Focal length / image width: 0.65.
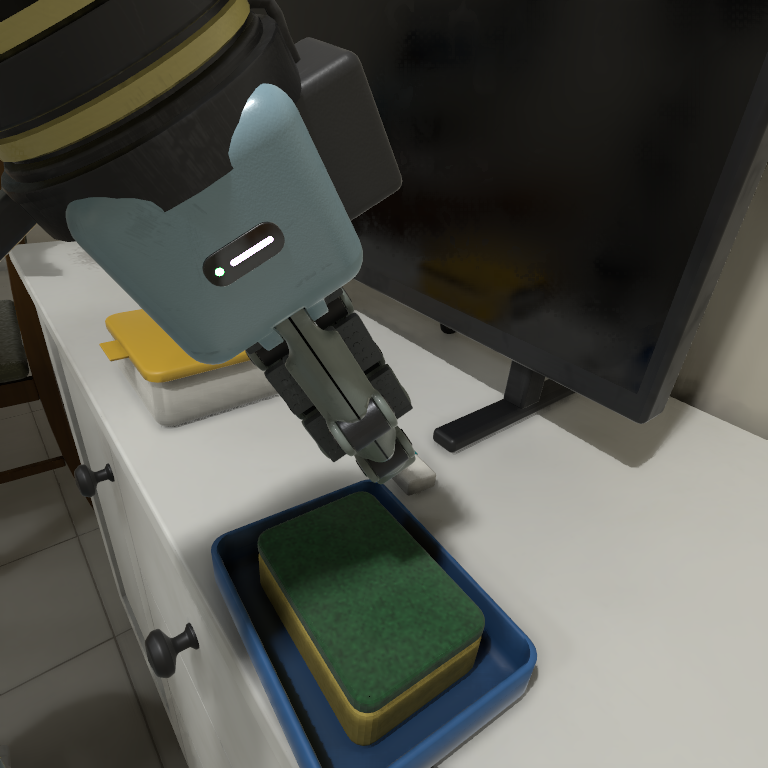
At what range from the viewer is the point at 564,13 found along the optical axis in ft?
0.940

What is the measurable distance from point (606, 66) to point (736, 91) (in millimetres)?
70

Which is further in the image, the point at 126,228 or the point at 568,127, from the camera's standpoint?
the point at 568,127

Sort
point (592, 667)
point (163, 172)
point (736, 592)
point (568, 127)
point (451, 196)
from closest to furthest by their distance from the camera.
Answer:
point (163, 172) → point (592, 667) → point (736, 592) → point (568, 127) → point (451, 196)

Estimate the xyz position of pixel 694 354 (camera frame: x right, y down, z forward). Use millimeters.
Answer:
(285, -27, 465)

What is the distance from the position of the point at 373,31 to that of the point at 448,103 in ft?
0.339

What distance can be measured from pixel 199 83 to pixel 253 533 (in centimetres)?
21.7

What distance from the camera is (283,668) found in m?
0.218

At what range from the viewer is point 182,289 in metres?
0.109

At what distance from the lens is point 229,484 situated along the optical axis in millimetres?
319

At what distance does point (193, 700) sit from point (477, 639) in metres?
0.420

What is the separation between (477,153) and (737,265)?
244mm

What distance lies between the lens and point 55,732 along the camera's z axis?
89.5cm

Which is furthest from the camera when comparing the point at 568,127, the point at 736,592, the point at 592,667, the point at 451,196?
the point at 451,196

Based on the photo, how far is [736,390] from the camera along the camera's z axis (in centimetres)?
44.6

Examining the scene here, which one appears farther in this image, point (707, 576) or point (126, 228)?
point (707, 576)

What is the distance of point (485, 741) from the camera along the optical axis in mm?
202

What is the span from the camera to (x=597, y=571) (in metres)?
0.281

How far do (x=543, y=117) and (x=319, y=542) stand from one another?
281 mm

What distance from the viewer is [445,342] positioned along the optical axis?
1.721ft

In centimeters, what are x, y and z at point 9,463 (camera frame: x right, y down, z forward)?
(-109.2, 23.2, 147.8)

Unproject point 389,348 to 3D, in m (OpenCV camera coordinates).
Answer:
(0.005, -0.035, 0.503)

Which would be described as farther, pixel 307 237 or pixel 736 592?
pixel 736 592
